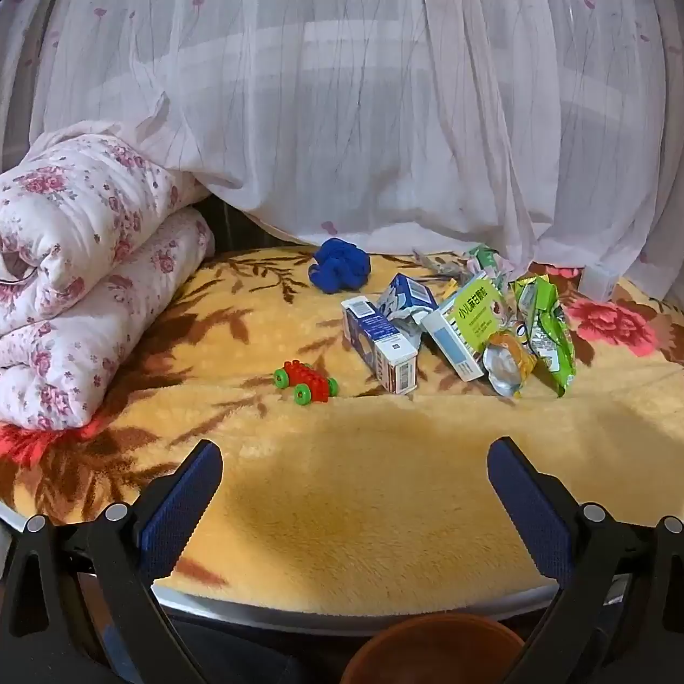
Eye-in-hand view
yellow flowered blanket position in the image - (354,488)
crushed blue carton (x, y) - (409,298)
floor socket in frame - No.
